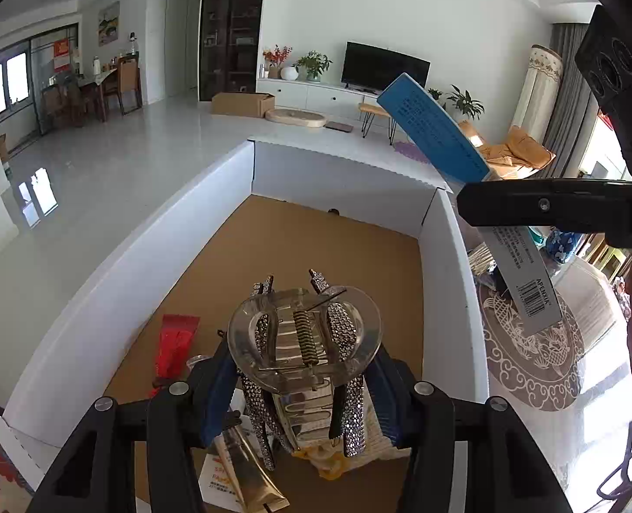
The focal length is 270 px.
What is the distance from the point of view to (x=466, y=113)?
2281 mm

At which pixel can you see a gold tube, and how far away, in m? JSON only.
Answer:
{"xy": [248, 479], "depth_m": 0.142}

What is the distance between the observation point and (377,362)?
3.42 inches

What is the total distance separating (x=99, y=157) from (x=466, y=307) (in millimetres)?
2838

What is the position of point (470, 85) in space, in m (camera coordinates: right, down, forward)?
(1.696, -1.856, 2.103)

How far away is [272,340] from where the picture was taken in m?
0.086

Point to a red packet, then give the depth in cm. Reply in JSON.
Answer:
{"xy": [176, 340], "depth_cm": 21.0}

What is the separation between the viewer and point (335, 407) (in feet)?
0.287

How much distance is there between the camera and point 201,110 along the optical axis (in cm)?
274.8

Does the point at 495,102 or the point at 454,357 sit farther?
the point at 495,102

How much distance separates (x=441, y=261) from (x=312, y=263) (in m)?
0.161

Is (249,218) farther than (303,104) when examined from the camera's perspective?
No

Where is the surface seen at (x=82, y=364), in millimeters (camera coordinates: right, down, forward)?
(-194, 89, 146)

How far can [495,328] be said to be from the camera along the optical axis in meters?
0.312

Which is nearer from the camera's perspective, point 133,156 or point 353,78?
point 133,156

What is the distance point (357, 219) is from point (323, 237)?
0.081 m

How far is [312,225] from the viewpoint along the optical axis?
1.320 feet

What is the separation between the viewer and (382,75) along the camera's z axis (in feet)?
7.714

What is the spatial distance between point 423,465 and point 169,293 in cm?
29.9
